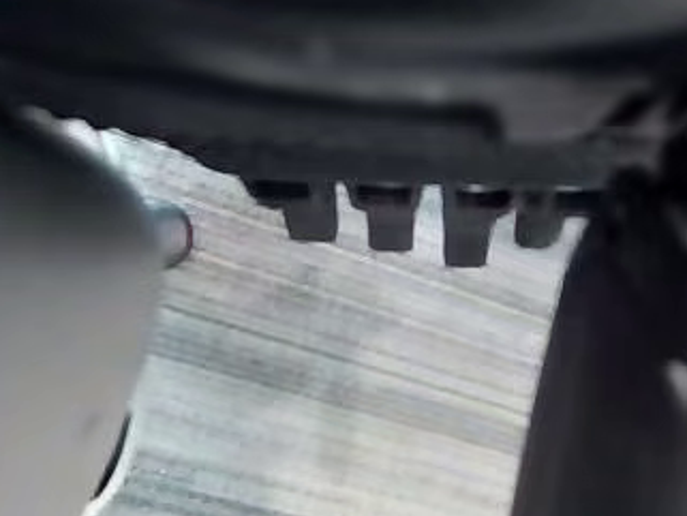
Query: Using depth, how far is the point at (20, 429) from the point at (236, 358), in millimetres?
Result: The distance separating the point at (20, 429) and the point at (236, 358) is roughly 513 mm.
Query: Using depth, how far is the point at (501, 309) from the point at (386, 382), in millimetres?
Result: The distance separating the point at (501, 309) and the point at (386, 382) is roughly 141 mm.
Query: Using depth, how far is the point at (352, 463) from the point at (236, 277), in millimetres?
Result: The distance separating the point at (352, 463) and the point at (236, 277) is roughly 212 mm.
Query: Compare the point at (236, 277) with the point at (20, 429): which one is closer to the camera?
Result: Of the two, the point at (236, 277) and the point at (20, 429), the one nearest the camera is the point at (20, 429).
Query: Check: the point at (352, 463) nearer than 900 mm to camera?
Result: yes
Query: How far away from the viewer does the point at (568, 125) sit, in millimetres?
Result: The point at (568, 125) appears at a camera distance of 64 mm.
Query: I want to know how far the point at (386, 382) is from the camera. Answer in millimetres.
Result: Measured from the camera, the point at (386, 382) is 630 mm away.
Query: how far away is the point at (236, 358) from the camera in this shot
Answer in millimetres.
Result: From the viewpoint of this photo, the point at (236, 358) is 602 mm away.
